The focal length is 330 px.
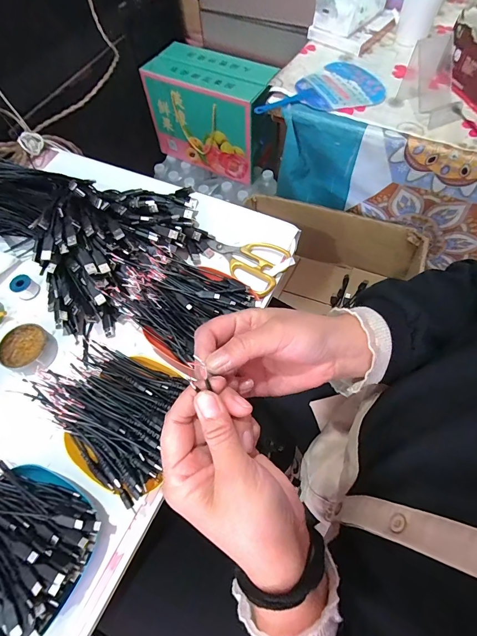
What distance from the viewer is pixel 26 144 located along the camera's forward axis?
0.620 metres

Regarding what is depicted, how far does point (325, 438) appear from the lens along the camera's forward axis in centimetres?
42.4

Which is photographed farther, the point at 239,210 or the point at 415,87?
the point at 415,87

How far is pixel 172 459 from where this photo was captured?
21.3cm

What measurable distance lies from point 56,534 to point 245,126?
873 mm

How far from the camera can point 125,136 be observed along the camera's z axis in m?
0.899

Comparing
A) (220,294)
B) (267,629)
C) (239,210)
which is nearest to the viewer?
(267,629)

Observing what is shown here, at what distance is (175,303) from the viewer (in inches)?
16.39

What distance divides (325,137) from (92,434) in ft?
2.105

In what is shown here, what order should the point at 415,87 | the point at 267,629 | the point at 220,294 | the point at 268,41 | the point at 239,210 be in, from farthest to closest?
the point at 268,41
the point at 415,87
the point at 239,210
the point at 220,294
the point at 267,629

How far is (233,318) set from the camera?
0.277 meters

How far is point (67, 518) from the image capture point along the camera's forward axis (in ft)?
1.070

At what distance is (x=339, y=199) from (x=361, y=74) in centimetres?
23.9

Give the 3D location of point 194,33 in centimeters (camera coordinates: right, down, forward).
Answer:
(-11.9, -78.0, 91.7)

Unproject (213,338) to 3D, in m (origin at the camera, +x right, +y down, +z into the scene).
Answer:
(-0.020, 0.016, 0.261)

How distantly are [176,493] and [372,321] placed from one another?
0.671 ft

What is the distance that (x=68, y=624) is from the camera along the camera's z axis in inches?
12.53

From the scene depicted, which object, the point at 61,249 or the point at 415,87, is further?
the point at 415,87

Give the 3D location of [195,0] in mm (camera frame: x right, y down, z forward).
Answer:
(-107, -787, 828)

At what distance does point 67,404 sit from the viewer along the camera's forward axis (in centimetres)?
35.9

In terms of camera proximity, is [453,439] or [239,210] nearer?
[453,439]

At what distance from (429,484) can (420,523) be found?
0.082 feet

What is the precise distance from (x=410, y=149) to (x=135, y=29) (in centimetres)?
71.9
